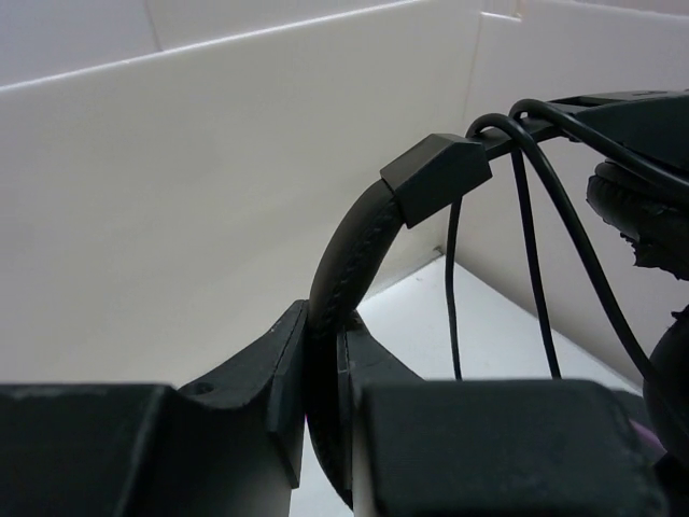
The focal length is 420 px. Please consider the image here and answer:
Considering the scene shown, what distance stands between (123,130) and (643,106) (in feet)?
1.615

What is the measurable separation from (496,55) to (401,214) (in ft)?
2.546

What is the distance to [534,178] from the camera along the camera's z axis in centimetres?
80.0

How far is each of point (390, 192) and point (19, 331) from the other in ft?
1.894

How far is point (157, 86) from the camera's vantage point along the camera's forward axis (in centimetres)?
46.0

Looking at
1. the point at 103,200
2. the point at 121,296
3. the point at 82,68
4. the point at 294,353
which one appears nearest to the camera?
the point at 294,353

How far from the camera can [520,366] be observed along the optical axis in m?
0.796

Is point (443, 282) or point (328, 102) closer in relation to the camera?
point (328, 102)

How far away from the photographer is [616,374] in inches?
31.12

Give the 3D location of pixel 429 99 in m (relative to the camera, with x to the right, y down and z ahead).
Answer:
(0.145, -0.293, 0.747)

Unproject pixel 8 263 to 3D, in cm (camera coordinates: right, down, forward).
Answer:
(-37.4, -0.1, 45.9)

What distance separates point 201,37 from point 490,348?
70.9 centimetres

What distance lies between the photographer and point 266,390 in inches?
2.78

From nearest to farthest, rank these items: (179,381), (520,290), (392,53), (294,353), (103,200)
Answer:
(294,353)
(103,200)
(392,53)
(179,381)
(520,290)

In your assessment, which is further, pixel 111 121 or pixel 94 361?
pixel 94 361

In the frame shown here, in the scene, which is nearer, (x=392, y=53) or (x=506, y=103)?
(x=392, y=53)

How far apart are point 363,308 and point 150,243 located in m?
0.474

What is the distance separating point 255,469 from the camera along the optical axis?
0.061 metres

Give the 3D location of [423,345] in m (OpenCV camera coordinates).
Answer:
(0.151, 0.159, 0.832)

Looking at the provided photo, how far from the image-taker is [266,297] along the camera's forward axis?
0.757 metres

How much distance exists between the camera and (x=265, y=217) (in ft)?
2.147

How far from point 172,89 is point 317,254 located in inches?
15.14

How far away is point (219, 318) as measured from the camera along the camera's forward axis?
0.709 m
